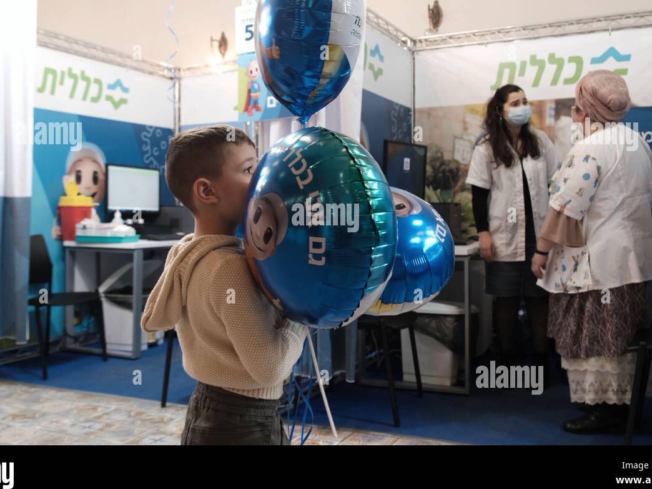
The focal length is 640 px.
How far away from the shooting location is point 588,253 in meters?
2.62

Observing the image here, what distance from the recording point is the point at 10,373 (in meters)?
3.98

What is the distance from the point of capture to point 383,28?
3.91 m

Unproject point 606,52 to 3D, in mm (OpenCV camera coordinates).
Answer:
(1796, -1227, 4081)

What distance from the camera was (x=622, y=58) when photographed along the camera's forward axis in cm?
405

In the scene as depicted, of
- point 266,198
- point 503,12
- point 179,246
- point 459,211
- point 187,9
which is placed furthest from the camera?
point 187,9

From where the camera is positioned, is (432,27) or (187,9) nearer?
(432,27)

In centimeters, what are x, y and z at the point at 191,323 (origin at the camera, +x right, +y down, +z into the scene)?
(-23, 14, 109)

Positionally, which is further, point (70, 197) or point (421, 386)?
point (70, 197)

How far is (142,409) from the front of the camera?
3.21m

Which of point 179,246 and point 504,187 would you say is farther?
point 504,187

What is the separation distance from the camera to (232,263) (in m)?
1.02

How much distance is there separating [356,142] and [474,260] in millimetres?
3406

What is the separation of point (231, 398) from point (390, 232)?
0.42 meters

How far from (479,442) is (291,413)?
869mm

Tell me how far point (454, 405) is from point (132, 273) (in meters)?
2.72

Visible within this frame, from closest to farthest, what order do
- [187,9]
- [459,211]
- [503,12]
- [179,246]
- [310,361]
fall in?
1. [179,246]
2. [310,361]
3. [459,211]
4. [503,12]
5. [187,9]

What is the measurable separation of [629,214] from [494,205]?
0.99m

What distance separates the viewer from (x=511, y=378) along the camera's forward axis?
3.67 m

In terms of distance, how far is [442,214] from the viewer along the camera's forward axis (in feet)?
11.6

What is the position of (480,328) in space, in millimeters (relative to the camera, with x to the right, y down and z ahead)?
(983, 532, 4055)

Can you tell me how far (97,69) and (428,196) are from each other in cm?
264

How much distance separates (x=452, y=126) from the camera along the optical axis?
4.49m
